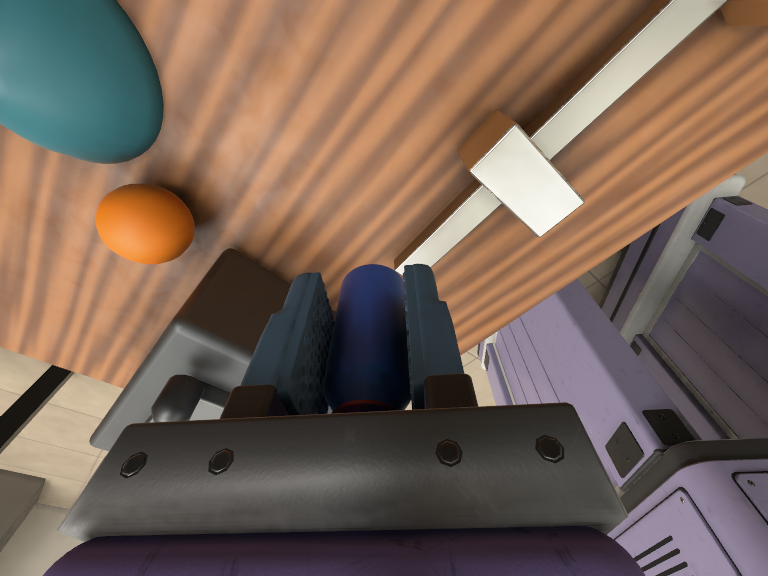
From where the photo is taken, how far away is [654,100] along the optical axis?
0.689 ft

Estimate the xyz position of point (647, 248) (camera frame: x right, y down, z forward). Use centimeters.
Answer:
(80.2, -12.0, 96.2)

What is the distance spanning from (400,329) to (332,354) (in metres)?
0.027

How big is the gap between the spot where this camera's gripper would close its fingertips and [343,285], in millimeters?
20

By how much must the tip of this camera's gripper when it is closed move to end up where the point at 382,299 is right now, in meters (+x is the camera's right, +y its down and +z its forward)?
(0.006, -0.002, -0.004)

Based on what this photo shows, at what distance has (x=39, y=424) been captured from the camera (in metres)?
1.933

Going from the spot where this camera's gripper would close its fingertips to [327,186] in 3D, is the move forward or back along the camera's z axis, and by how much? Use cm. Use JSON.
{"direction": "forward", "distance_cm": 11.7}

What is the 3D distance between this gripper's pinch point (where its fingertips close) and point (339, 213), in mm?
152

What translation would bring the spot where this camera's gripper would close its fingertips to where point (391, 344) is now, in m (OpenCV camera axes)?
(0.009, 0.013, -0.021)

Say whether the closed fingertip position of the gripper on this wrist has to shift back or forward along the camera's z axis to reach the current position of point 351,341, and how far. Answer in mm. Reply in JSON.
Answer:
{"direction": "back", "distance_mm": 21}

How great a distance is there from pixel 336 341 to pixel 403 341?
0.025m

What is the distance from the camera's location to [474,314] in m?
0.334

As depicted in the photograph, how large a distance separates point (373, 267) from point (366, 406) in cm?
6.5

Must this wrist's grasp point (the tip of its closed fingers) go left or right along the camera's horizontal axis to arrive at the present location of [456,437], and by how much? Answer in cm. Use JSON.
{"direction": "right", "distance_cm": 2.0}

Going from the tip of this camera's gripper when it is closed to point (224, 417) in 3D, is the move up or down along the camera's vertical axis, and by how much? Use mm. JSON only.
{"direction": "down", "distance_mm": 23}

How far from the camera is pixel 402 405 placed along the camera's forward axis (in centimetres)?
10.5

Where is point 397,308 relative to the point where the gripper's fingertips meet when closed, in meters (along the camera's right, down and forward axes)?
(0.012, 0.001, -0.003)

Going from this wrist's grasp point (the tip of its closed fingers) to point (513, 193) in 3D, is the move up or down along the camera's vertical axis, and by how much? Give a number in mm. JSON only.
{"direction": "up", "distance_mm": 68}

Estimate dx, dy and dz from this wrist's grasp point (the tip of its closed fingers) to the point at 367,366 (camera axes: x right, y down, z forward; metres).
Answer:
(0.001, 0.018, -0.030)

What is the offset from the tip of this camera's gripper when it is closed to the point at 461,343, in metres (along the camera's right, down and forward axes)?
(0.096, 0.057, 0.232)
